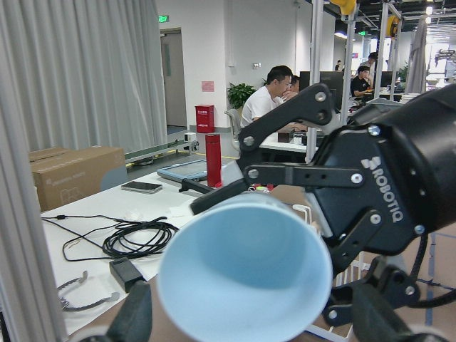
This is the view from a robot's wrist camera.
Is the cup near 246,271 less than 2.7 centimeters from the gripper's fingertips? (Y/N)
N
